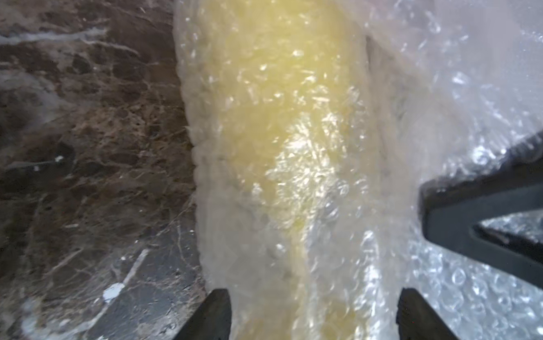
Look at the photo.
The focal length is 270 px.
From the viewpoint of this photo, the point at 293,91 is 12 centimeters away.
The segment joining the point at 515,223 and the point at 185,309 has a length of 17 centimeters.
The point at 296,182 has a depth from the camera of 12 centimeters.
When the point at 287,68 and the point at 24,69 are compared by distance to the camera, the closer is the point at 287,68.
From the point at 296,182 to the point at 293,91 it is 4 centimeters.
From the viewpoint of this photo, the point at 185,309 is 18 centimeters away.
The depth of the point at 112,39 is 17 centimeters.
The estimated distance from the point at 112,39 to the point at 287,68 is 11 centimeters.
